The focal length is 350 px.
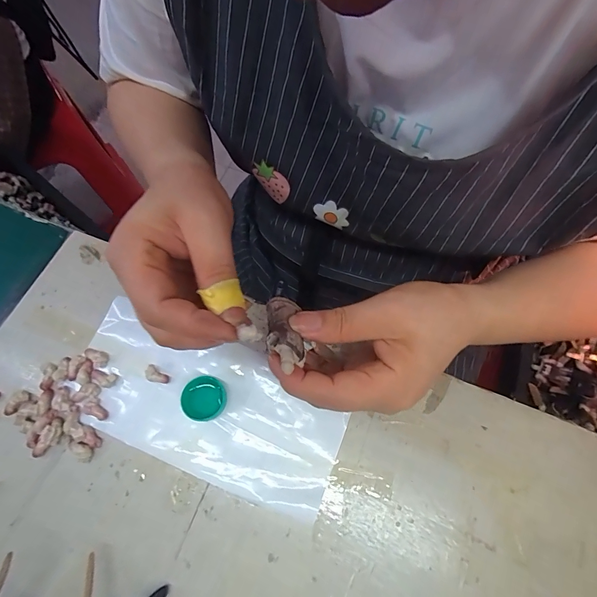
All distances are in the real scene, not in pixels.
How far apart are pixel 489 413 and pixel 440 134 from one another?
0.21m

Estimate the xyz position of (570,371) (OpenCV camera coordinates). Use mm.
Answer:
(358, 96, 457)

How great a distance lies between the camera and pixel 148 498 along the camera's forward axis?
0.25 metres

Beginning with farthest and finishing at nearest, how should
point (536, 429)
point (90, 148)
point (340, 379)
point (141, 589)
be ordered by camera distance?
point (90, 148), point (536, 429), point (141, 589), point (340, 379)

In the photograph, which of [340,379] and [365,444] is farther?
[365,444]

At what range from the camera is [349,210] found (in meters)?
0.30

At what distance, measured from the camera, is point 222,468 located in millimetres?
251

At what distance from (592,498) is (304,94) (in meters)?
0.35

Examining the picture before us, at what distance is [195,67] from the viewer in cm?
26.0

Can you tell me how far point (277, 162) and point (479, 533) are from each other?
0.32 m

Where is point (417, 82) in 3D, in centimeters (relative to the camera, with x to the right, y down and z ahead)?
(7.2, -13.2, 21.2)

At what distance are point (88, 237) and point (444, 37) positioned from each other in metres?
0.31

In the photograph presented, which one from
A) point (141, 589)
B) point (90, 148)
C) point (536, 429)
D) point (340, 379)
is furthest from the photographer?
point (90, 148)

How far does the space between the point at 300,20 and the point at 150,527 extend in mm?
340

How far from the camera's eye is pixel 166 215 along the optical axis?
186 mm

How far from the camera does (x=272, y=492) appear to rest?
0.25 m

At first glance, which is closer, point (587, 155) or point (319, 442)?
point (587, 155)

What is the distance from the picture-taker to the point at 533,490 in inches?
9.85

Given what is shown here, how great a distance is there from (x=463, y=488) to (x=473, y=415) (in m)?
0.05

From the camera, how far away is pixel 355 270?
391mm

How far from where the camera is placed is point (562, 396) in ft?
1.48

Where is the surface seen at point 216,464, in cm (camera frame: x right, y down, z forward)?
(-5.9, 12.1, 25.2)

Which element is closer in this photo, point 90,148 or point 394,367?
point 394,367
